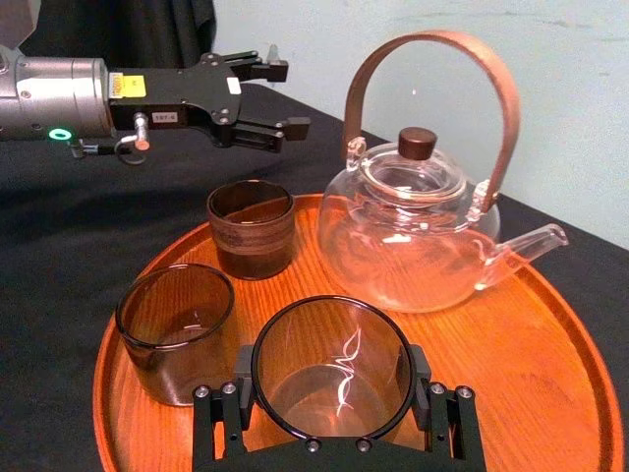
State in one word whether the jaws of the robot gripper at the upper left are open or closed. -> Open
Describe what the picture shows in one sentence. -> A clear glass teapot with a curved handle and three dark-tinted glass cups are on a round orange-brown wooden tray, with one cup between the gripper's fingers in the foreground and another robot gripper at the upper left.
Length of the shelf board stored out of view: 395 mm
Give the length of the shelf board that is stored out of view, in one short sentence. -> The shelf board is 395 mm long.
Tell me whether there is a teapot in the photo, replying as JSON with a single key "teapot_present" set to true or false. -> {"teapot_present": true}
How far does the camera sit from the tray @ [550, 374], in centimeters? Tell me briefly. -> The tray @ [550, 374] appears at a camera distance of 25.8 centimetres.
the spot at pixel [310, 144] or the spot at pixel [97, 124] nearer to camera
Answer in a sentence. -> Weighing the spot at pixel [310, 144] against the spot at pixel [97, 124] for camera distance, the nearer is the spot at pixel [97, 124].
